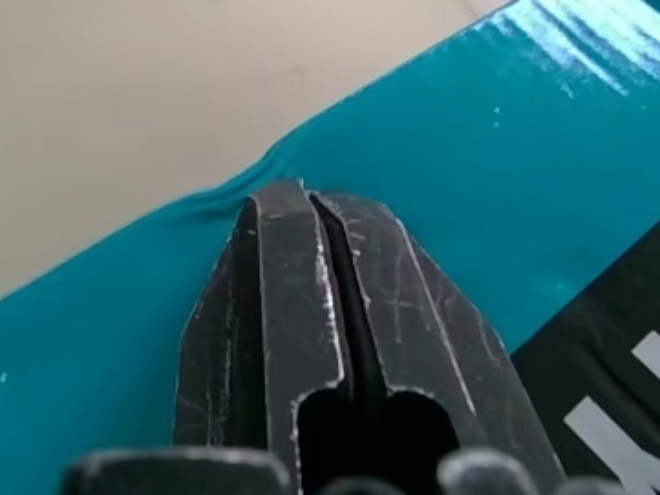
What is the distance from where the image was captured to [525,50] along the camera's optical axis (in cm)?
14.5

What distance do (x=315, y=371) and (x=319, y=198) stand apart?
29 millimetres

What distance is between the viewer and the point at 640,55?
15.0 cm

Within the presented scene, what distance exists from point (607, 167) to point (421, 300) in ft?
0.24

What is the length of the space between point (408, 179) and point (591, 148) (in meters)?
0.04

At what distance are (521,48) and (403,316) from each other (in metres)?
0.09

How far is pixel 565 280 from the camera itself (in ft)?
0.39

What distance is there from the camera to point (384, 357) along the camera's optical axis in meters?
0.07

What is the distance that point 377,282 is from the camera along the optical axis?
0.240ft

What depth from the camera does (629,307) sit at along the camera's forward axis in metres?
0.12

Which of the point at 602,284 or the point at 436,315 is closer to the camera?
the point at 436,315

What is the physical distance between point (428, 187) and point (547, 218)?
0.066ft

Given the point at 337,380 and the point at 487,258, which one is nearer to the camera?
the point at 337,380

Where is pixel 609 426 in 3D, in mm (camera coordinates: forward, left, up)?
(110, -40, -25)

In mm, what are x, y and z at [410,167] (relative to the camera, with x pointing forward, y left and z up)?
(125, -14, 14)

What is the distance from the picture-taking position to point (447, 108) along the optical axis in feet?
0.44

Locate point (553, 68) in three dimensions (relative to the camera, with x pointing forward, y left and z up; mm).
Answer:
(143, -43, 35)

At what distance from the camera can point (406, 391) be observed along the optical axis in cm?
6.3

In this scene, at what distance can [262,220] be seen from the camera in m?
0.08

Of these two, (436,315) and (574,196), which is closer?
(436,315)
